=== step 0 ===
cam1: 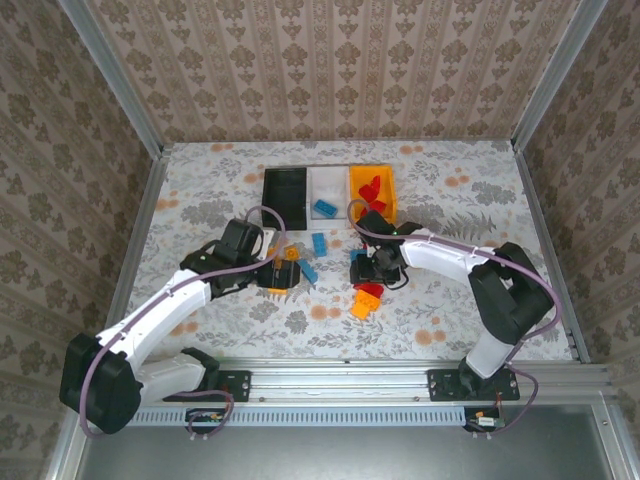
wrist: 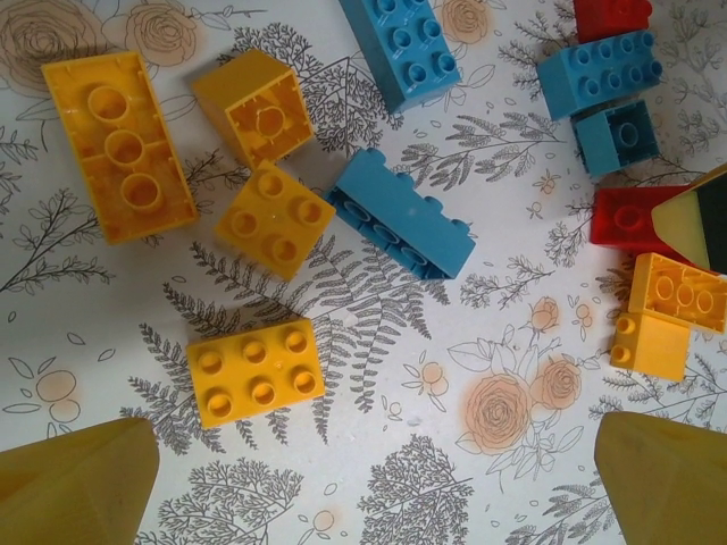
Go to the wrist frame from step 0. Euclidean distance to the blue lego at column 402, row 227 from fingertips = 10.0 centimeters
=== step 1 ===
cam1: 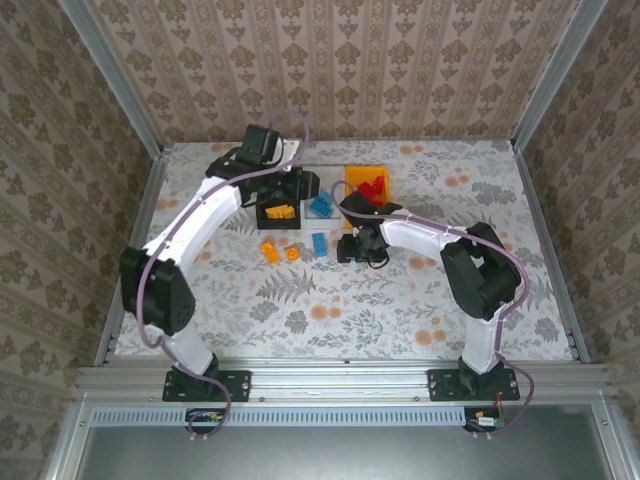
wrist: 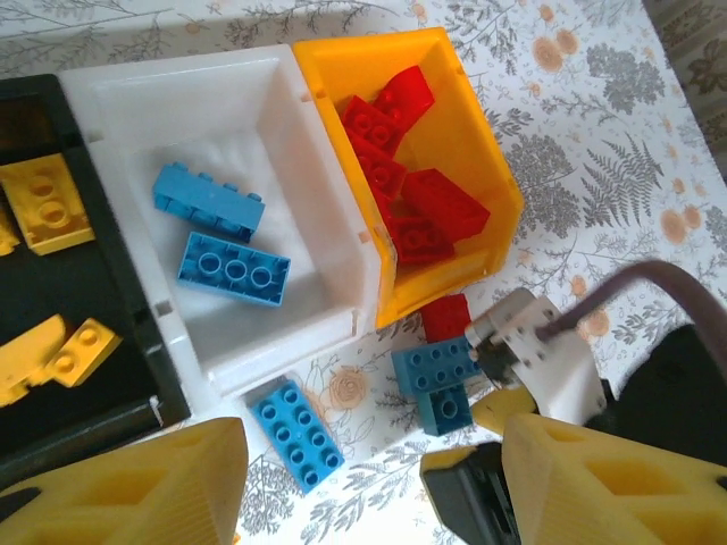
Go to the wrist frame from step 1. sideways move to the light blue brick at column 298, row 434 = left by 4.5 centimeters
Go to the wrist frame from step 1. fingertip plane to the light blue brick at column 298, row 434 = 13.4 centimeters
